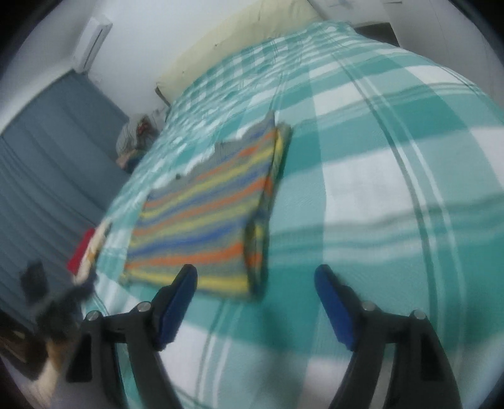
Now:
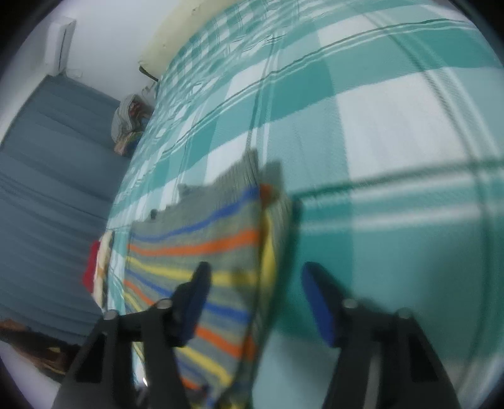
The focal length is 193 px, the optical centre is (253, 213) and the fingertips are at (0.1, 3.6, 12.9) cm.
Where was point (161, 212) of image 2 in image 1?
[187, 173]
